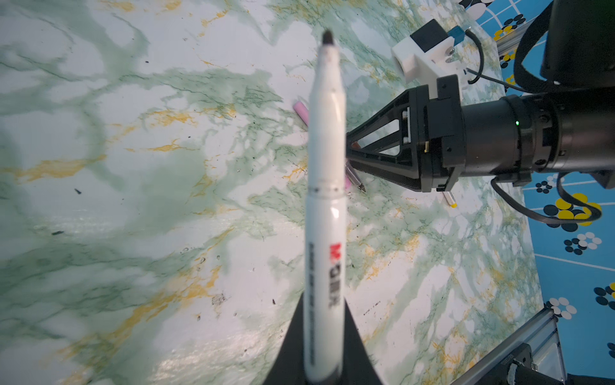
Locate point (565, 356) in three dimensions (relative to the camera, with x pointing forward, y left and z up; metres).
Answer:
(0.531, -0.599, -0.413)

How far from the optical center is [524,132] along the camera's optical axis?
14.7 cm

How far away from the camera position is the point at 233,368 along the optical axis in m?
0.16

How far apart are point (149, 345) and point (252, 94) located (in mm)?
191

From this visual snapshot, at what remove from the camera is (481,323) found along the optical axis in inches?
14.16

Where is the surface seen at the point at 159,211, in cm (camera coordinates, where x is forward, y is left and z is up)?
(15.2, 11.4, -2.2)

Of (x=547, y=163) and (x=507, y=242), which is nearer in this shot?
(x=547, y=163)

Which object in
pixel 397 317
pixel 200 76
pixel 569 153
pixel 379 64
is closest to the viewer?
pixel 569 153

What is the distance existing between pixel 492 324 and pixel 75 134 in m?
0.58

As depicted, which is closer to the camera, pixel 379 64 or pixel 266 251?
pixel 266 251

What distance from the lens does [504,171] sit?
0.16 m

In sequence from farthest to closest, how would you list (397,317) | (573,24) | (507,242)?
(507,242), (397,317), (573,24)

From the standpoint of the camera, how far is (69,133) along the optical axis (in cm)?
13.4

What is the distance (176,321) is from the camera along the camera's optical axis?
148mm

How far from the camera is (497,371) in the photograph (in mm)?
352

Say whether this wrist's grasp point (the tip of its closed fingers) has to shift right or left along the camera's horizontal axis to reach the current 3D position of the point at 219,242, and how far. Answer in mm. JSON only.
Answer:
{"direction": "left", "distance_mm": 79}

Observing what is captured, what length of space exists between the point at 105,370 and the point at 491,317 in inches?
20.07

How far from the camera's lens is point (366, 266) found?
0.25m

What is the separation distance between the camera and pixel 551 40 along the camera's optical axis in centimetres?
13.4

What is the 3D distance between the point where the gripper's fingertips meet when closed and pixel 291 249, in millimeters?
110

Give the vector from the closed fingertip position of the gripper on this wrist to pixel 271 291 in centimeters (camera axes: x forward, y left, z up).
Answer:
(9.1, 4.2, -4.0)

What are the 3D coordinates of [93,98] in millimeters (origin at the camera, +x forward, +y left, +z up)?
(142, 151, 49)

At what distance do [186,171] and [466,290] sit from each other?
16.66 inches

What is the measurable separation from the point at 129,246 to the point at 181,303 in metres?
0.05

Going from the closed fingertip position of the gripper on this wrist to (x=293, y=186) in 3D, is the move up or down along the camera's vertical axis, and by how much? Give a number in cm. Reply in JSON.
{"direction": "up", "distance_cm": 4.4}

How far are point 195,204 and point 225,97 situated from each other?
0.292 ft
